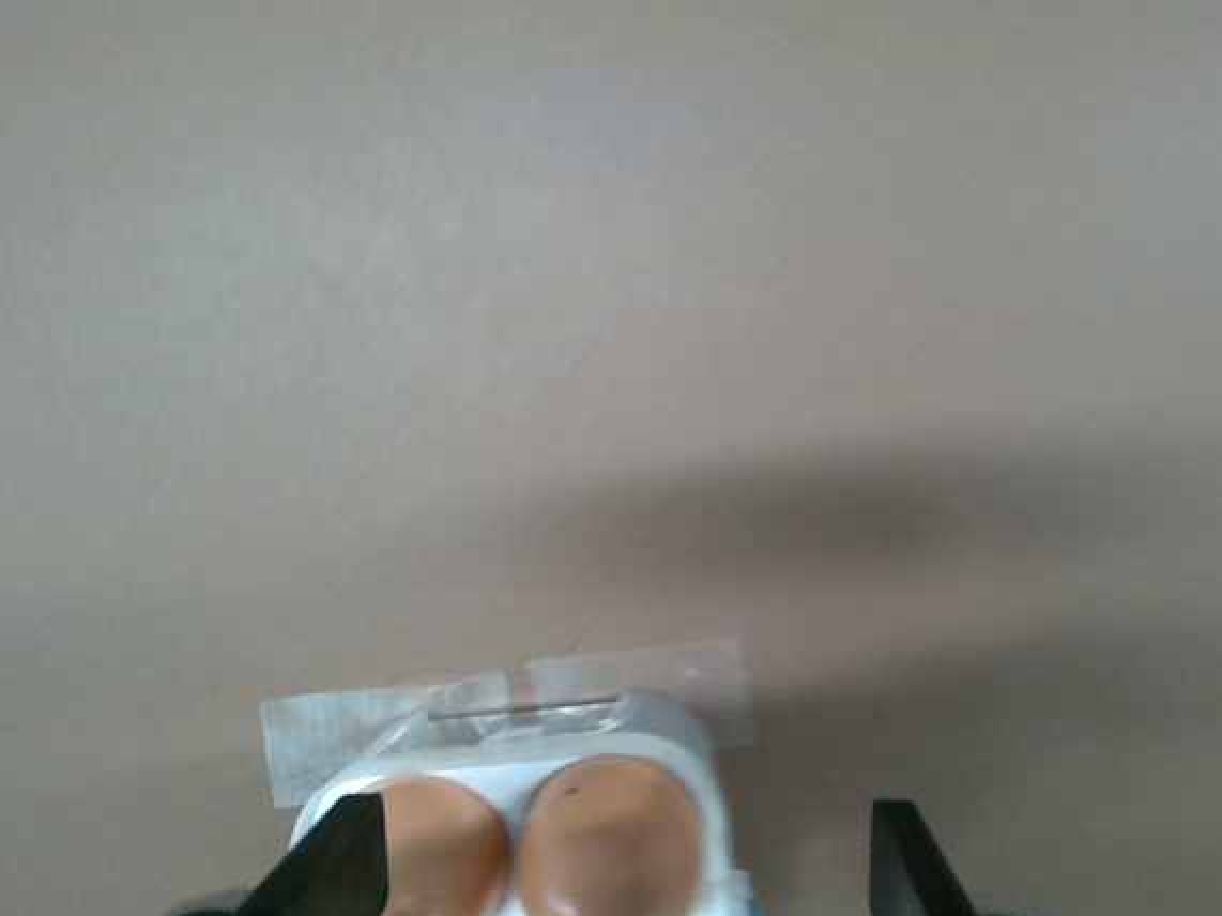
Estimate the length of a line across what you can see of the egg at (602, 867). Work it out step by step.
Real size ≈ 4.0 cm
Edge pixels: (518, 867), (700, 867)
Size in the image = 700 − 518 = 182 px
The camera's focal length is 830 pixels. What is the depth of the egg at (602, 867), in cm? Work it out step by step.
Distance from the camera = focal length × real size ÷ size in the image = 830 × 4.0 ÷ 182 = 18.2 cm
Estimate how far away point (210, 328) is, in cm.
20.8
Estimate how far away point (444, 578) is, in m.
0.22
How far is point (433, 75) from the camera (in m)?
0.20
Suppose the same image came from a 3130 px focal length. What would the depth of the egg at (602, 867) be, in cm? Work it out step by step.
Distance from the camera = focal length × real size ÷ size in the image = 3130 × 4.0 ÷ 182 = 68.8 cm
